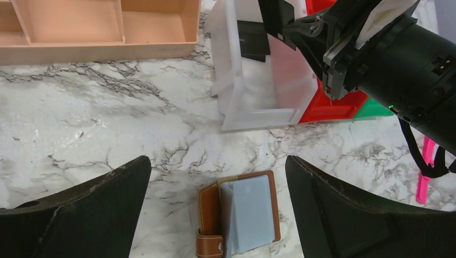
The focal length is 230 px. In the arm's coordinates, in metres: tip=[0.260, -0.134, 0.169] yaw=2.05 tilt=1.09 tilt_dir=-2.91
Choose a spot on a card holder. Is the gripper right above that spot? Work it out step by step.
Card holder: pixel (211, 241)
Where the gripper would land: (170, 165)
Error right in the image ≈ 0.031 m
Error up in the image ≈ -0.078 m
Image right, in the arm's axes = (cos(yaw), sin(yaw)) = (cos(2.05), sin(2.05)) = (-0.461, 0.887)
Image up, in the arm's axes = (-sin(yaw), cos(yaw)) = (-0.887, -0.461)
Move = error right × image right + error up × image up = 0.031 × (-0.461, 0.887) + (-0.078) × (-0.887, -0.461) = (0.055, 0.063) m
Goal = tip + move = (0.260, -0.134) + (0.055, 0.063) = (0.315, -0.071) m
Distance to move = √(0.055² + 0.063²) = 0.084 m
Lined up (within 0.02 m)? 0.084 ≥ 0.02, so no
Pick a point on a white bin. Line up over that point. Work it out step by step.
White bin: pixel (265, 91)
Where the gripper would land: (170, 165)
Error right in the image ≈ 0.141 m
Error up in the image ≈ 0.113 m
Image right, in the arm's axes = (cos(yaw), sin(yaw)) = (cos(2.05), sin(2.05)) = (-0.461, 0.887)
Image up, in the arm's axes = (-sin(yaw), cos(yaw)) = (-0.887, -0.461)
Move = error right × image right + error up × image up = 0.141 × (-0.461, 0.887) + 0.113 × (-0.887, -0.461) = (-0.165, 0.073) m
Goal = tip + move = (0.260, -0.134) + (-0.165, 0.073) = (0.095, -0.061) m
Distance to move = √((-0.165)² + 0.073²) = 0.180 m
Lined up to begin with (within 0.02 m)? 0.180 ≥ 0.02, so no
